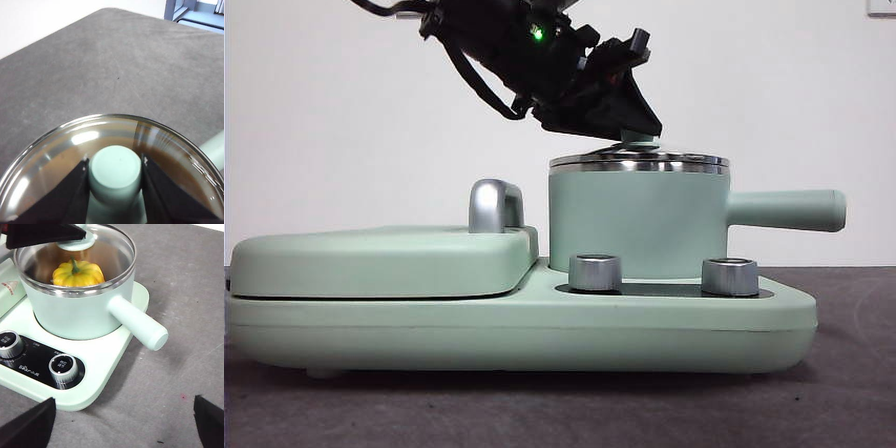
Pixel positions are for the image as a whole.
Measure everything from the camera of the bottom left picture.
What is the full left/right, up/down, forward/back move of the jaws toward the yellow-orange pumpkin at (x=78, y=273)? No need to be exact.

3 inches left / 2 inches up / 10 inches forward

